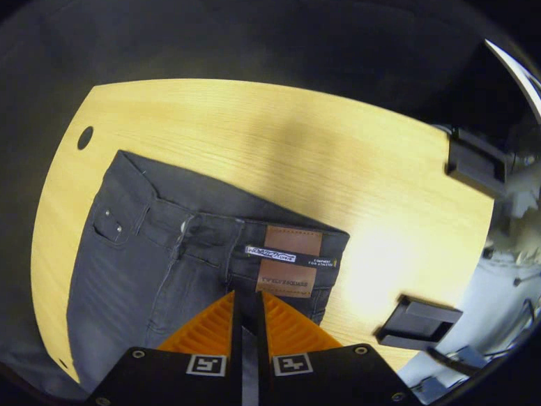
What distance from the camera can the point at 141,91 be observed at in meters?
0.303

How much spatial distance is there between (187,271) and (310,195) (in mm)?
146

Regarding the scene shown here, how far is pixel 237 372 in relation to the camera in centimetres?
6.0

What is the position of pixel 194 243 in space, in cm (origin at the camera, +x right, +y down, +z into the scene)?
(-7.2, 4.4, 20.2)

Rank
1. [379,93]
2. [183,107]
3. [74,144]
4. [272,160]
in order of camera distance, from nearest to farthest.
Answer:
1. [272,160]
2. [183,107]
3. [74,144]
4. [379,93]

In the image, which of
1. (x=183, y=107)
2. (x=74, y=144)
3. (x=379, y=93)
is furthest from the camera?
(x=379, y=93)

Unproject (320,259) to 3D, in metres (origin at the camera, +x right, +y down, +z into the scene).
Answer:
(0.036, 0.045, 0.152)

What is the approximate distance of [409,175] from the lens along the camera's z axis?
19.9 centimetres

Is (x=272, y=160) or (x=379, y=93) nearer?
(x=272, y=160)

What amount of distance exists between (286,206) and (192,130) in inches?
6.34

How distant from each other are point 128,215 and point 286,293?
0.700 ft

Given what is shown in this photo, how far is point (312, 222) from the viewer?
0.209 m

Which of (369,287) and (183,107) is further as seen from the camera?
(183,107)

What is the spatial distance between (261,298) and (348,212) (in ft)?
0.407

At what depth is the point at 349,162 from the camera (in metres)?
0.215

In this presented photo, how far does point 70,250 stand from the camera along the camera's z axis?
27.1 centimetres

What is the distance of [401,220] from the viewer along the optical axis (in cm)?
19.4

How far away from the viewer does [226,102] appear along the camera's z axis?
10.16 inches

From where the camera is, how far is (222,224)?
0.192m

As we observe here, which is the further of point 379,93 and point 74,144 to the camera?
point 379,93

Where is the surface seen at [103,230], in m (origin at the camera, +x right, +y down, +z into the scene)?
(-0.228, 0.044, 0.245)

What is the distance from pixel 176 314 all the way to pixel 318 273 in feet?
0.533
